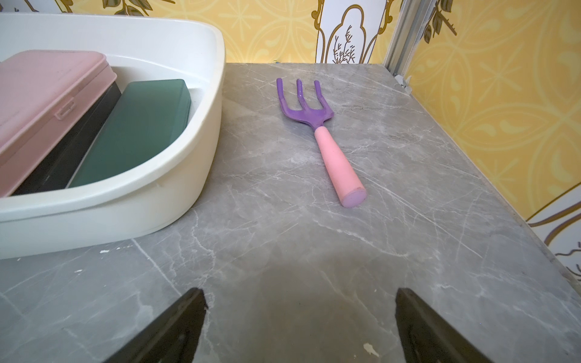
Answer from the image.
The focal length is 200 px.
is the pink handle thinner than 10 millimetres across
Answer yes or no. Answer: No.
